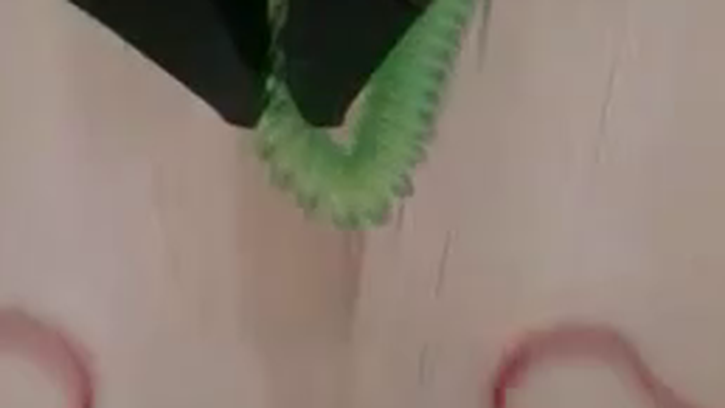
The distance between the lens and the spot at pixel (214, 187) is 155 mm.
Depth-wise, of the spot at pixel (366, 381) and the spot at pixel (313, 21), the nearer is the spot at pixel (313, 21).
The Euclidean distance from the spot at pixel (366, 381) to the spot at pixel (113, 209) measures 60 mm.
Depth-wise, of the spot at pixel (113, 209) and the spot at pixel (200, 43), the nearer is the spot at pixel (200, 43).
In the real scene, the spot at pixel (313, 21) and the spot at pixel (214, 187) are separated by 80 mm, point to point.
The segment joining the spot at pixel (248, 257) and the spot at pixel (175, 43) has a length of 84 mm.
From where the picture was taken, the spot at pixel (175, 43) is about 82 mm away.
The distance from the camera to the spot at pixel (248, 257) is 163 mm.
